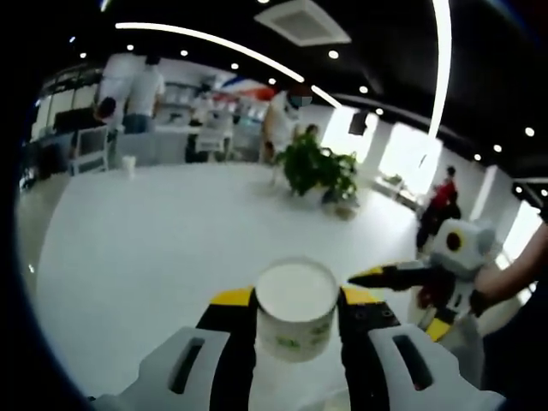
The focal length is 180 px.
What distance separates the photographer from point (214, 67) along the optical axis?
338.0 cm

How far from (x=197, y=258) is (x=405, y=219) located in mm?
1372

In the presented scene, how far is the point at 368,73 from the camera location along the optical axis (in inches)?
105.99

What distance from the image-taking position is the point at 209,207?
1.849 ft

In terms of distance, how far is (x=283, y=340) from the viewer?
98mm

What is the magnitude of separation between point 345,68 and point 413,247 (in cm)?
380.9

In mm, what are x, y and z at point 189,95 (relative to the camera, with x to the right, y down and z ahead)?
(-2643, -2937, 3388)

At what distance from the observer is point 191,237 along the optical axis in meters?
0.406

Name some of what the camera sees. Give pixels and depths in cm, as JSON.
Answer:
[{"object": "plant", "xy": [319, 169], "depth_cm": 70.7}, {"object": "paper cup", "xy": [296, 310], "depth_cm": 9.3}]

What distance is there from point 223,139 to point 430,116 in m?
4.650

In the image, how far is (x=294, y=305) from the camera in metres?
0.096

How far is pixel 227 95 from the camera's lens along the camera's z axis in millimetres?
4040

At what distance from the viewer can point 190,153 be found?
2371 millimetres

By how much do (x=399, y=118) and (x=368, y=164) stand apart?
1.708 metres

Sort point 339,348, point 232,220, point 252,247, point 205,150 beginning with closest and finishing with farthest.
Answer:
point 339,348 → point 252,247 → point 232,220 → point 205,150

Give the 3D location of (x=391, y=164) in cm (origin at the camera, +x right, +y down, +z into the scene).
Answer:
(268.1, -125.4, 434.9)

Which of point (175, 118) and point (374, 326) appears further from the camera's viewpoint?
point (175, 118)

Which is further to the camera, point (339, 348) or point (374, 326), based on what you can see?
point (339, 348)
